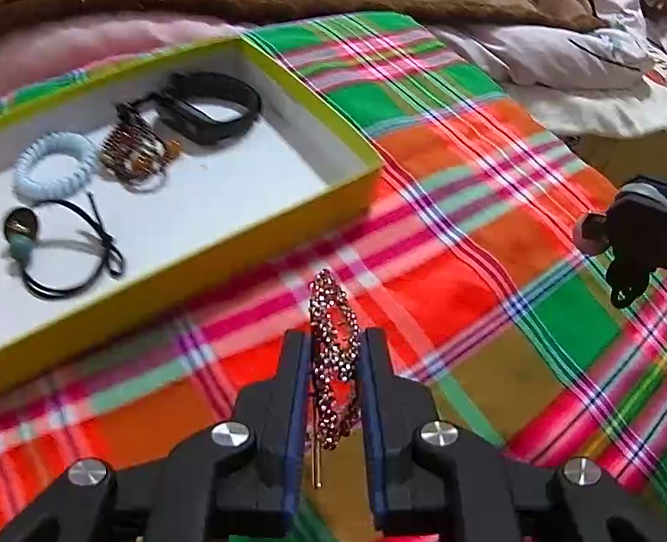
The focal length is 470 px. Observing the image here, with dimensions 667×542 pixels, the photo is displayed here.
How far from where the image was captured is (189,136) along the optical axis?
25.5cm

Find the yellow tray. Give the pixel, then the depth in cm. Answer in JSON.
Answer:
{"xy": [216, 266], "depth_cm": 19.3}

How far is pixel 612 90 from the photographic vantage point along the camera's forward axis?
583 mm

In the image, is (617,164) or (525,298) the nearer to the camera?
(525,298)

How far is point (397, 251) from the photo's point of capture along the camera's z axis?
9.08 inches

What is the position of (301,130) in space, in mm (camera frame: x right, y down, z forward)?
(-19, -81, 263)

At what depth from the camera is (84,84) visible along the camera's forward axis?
0.775 ft

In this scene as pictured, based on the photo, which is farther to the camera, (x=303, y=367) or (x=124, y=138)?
(x=124, y=138)

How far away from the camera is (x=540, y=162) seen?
11.24 inches

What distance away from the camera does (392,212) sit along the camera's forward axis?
244mm

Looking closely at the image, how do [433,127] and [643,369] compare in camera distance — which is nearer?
[643,369]

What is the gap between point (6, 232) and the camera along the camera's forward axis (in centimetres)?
19.0

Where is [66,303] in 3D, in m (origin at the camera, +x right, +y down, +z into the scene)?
(-0.120, 0.017, 0.188)

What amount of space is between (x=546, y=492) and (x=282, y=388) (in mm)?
57

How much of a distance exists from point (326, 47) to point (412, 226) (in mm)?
185

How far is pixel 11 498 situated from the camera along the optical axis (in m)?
0.14

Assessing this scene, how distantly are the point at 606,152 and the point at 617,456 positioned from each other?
579 mm

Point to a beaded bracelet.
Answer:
[331,352]

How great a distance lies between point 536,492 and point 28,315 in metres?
0.21
